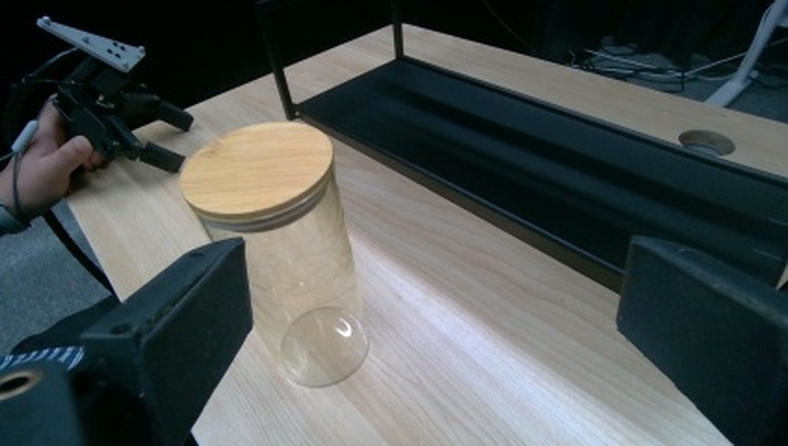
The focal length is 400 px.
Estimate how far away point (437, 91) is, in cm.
51.5
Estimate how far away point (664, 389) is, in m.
0.244
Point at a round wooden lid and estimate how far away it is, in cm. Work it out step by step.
Position in the image: (255, 173)
Edges: (186, 198), (329, 146)
Apparent span = sqrt((329 - 186)**2 + (198 - 146)**2) = 152 px
Physical span ~ 6.4 cm
Distance = focal length * physical span / apparent span = 400 * 6.4 / 152 = 16.8 cm
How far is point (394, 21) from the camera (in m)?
0.568
